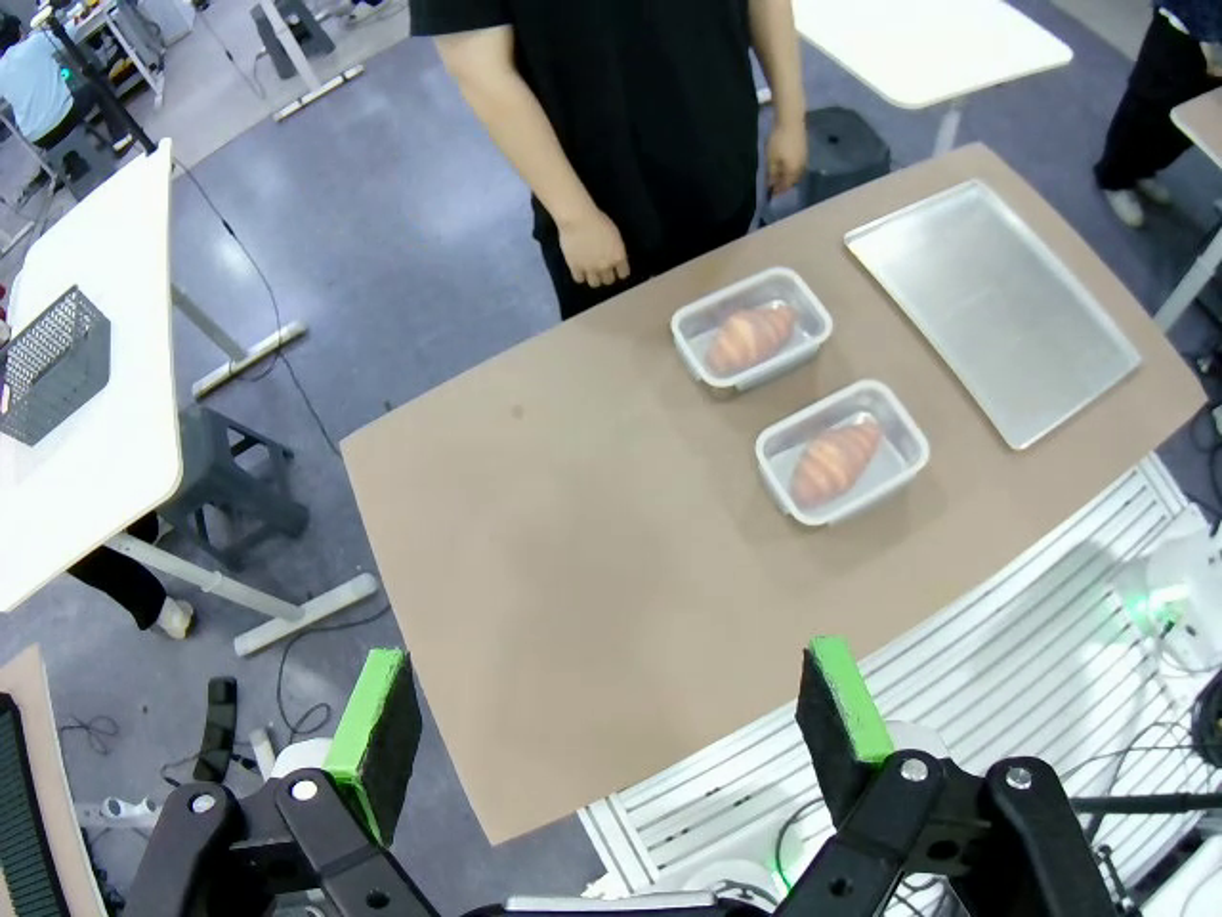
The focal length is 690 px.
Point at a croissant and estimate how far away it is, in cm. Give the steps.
Pixel: (837, 457)
Endpoints: (814, 439), (856, 481)
Size in pixels = sqrt((856 - 814)^2 + (481 - 439)^2) = 59 px
Actual size: about 7.3 cm
Depth = focal length * actual size / size in pixels = 690 * 7.3 / 59 = 85.4 cm
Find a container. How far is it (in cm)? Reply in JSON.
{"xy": [902, 457], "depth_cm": 81.7}
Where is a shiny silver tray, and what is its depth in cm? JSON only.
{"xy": [1024, 335], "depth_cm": 86.2}
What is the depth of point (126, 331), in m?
1.191
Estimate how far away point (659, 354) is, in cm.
93.4
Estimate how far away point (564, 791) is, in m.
0.731
